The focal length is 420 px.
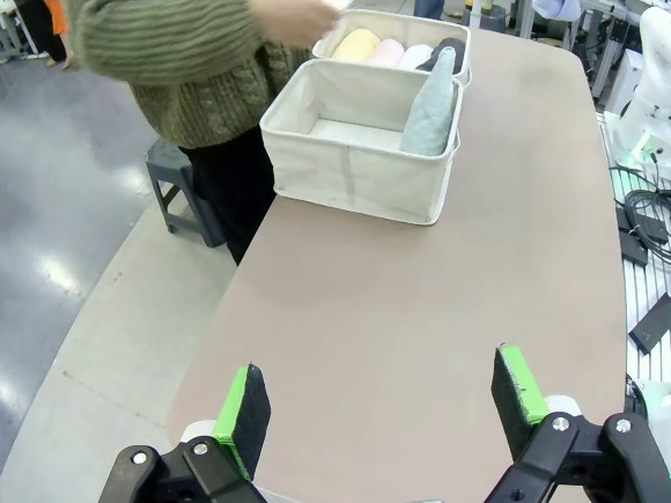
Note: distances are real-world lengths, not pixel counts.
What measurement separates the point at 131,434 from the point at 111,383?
223mm

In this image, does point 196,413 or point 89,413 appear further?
point 89,413

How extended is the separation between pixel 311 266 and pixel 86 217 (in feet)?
5.866

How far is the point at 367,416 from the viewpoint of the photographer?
1.597ft

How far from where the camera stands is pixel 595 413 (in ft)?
1.502

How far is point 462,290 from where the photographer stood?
576mm

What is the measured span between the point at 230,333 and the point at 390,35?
699mm

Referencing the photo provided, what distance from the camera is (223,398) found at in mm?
505

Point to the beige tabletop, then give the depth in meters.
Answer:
(429, 313), 0.560 meters

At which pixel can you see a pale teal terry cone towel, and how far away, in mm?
(432,117), 596 mm

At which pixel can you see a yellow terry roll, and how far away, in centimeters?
[356, 44], 81.6 centimeters

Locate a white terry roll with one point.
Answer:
[417,57]

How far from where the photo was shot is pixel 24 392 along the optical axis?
1.357 metres

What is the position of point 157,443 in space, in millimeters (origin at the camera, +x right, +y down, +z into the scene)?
(-613, 665, 1258)

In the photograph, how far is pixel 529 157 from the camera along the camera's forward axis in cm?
72.0

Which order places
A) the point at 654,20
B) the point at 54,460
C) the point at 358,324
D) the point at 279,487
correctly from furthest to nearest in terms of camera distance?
the point at 54,460 > the point at 654,20 > the point at 358,324 > the point at 279,487

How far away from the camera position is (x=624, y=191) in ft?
2.816

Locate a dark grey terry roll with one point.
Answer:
[457,47]

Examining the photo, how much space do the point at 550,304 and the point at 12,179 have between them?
293.7 centimetres

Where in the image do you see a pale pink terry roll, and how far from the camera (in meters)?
(385, 52), 0.807 meters

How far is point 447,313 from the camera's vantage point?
21.98 inches

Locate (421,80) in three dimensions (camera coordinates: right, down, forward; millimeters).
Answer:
(147, -291, 664)

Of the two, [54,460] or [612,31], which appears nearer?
[54,460]
